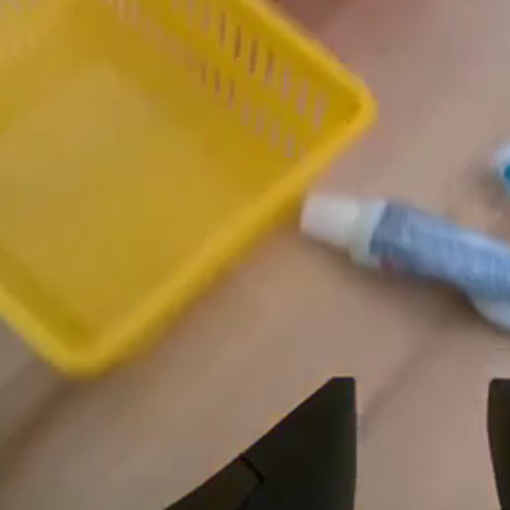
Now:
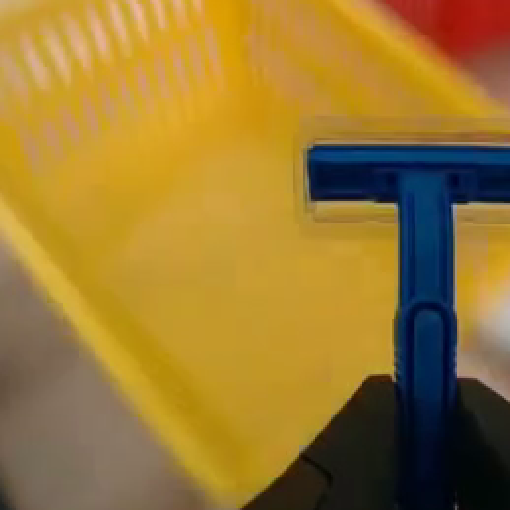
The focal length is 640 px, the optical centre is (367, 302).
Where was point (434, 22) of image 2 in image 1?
out of view
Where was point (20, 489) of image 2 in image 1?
out of view
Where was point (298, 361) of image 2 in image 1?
[146, 259]
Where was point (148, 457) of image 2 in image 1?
[14, 351]
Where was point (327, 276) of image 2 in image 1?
[170, 183]
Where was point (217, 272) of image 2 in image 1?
[65, 184]
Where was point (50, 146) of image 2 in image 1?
out of view
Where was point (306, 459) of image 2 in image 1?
on the gripper
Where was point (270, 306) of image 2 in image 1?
[118, 212]
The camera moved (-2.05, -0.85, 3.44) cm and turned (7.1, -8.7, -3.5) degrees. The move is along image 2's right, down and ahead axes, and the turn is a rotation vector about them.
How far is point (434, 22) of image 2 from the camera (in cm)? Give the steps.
Match in image 1: out of view, so can't triangulate
Depth by eye ≈ 21.4 cm
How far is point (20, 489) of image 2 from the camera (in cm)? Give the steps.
Match in image 1: out of view, so can't triangulate
Depth by eye ≈ 17.4 cm
